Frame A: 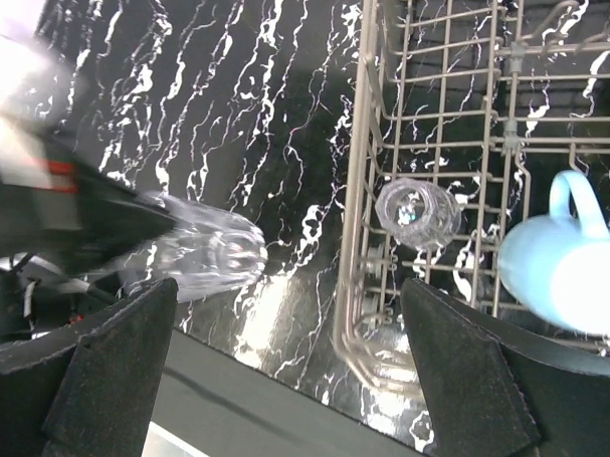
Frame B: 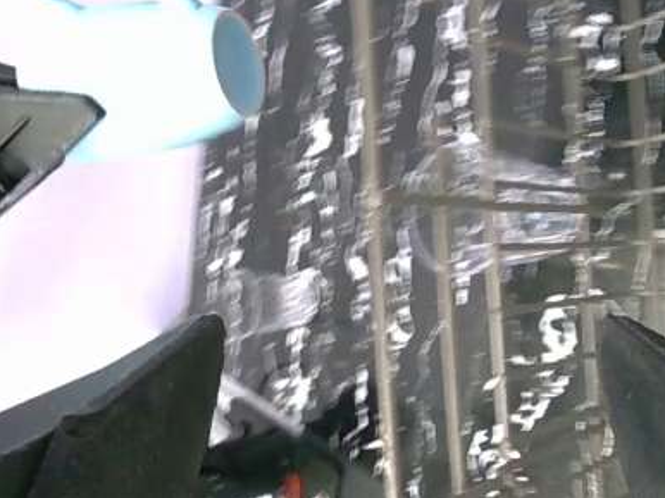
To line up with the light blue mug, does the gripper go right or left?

left

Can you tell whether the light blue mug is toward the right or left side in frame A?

right

